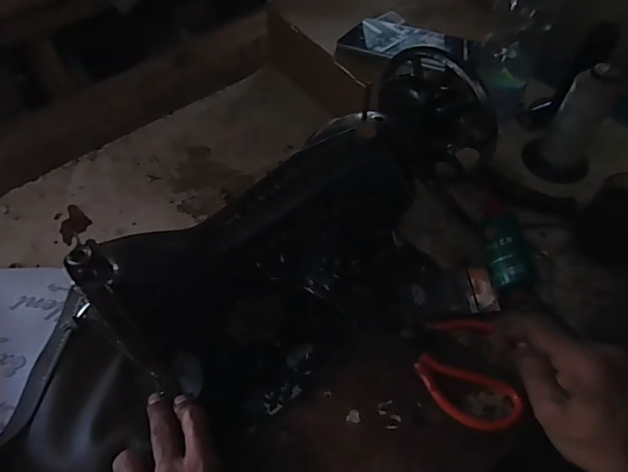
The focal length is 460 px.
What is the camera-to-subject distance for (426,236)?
0.534m

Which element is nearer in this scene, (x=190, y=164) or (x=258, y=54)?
(x=190, y=164)

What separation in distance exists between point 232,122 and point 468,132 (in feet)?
1.199

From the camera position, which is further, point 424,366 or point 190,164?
point 190,164

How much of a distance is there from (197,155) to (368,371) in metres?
0.355

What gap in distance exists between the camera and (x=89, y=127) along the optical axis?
676 millimetres

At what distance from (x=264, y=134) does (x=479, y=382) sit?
0.395 meters

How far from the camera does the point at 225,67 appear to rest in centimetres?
78.2

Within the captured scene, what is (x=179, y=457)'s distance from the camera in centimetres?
34.4

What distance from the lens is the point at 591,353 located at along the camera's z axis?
12.15 inches

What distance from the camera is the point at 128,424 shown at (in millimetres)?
386

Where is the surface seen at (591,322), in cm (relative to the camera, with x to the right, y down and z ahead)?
(27.4, 8.6, 45.3)

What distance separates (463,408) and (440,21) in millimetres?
519

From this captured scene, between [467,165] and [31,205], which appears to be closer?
[467,165]

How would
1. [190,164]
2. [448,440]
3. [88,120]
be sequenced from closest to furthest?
1. [448,440]
2. [190,164]
3. [88,120]

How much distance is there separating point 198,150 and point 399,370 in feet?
1.247

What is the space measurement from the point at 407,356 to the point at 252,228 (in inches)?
8.19

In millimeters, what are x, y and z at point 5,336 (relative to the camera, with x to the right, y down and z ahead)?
(-287, 94, 427)

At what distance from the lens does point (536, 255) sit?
46.0 cm

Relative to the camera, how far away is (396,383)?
0.426 metres

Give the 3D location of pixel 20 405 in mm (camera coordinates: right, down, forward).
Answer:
(-254, 146, 397)

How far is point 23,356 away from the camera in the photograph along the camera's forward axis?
1.382 ft

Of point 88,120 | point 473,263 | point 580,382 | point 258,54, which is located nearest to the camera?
point 580,382
